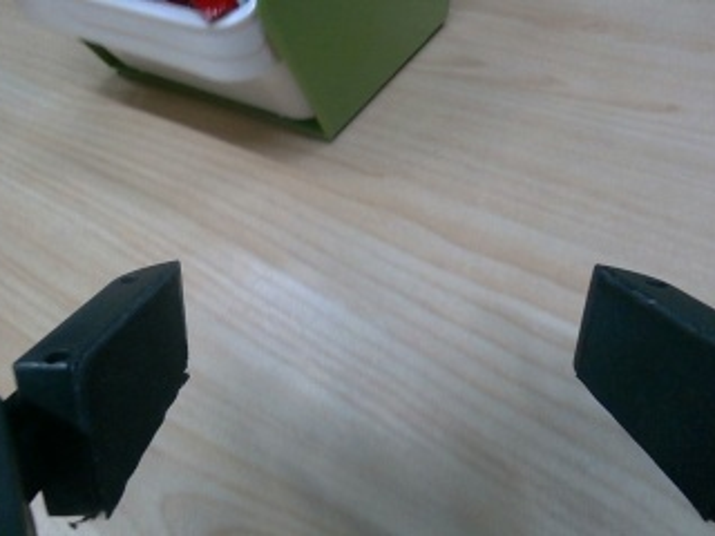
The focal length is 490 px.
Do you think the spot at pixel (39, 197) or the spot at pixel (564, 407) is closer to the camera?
The spot at pixel (564, 407).
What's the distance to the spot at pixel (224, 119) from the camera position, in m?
0.218 metres.
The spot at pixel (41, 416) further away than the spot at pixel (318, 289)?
No.
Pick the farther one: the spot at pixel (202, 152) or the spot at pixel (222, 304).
The spot at pixel (202, 152).
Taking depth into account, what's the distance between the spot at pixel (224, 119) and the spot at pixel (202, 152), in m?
0.025 metres.
